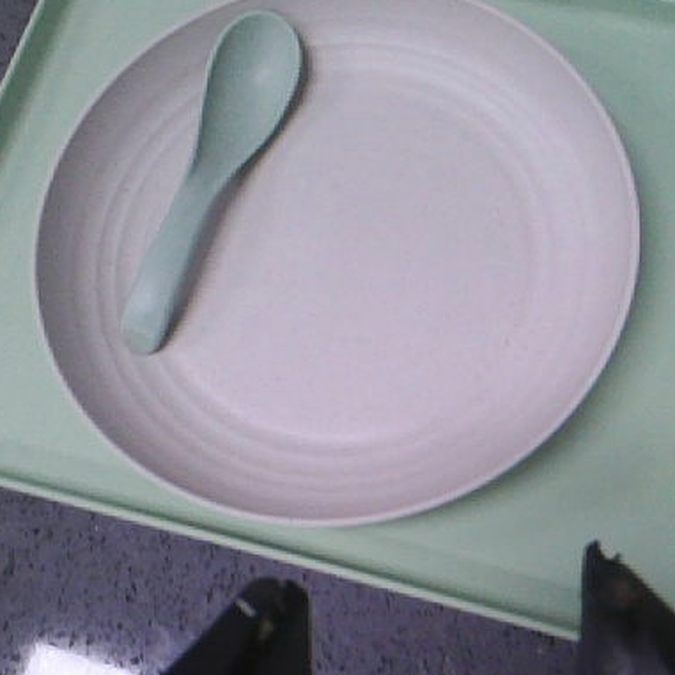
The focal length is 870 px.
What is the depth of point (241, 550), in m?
0.325
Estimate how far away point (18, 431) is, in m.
0.340
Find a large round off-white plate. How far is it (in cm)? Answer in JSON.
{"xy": [411, 302], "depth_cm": 34.3}
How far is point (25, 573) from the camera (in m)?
0.327
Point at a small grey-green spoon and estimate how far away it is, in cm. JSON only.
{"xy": [257, 59], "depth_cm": 36.0}
